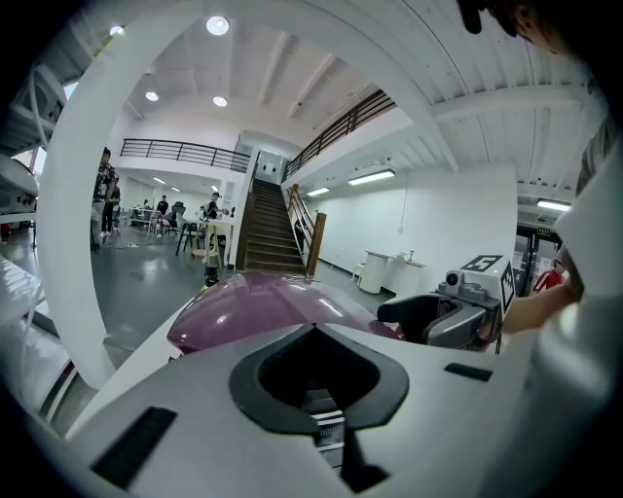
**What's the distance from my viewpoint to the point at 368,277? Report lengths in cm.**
Roughly 260.0 cm from the viewpoint.

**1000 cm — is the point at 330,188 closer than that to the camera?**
yes

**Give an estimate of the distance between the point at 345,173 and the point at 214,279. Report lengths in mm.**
Straight line: 4050 mm.

